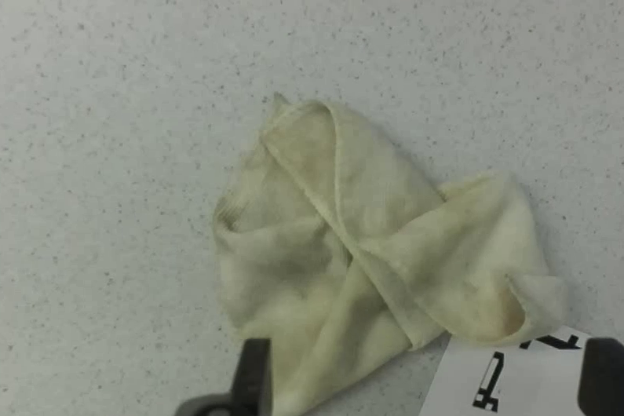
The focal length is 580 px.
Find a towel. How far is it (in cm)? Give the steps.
Pixel: (374, 260)
Opposite edges: (219, 280), (513, 179)
Size in pixels = √((513 - 219)² + (280 - 179)²) = 311 px
True size ≈ 17.4 cm
Distance from the camera = focal length × true size / size in pixels = 580 × 17.4 / 311 = 32.5 cm
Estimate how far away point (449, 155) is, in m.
0.338
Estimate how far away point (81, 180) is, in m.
0.322
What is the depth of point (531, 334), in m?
0.301
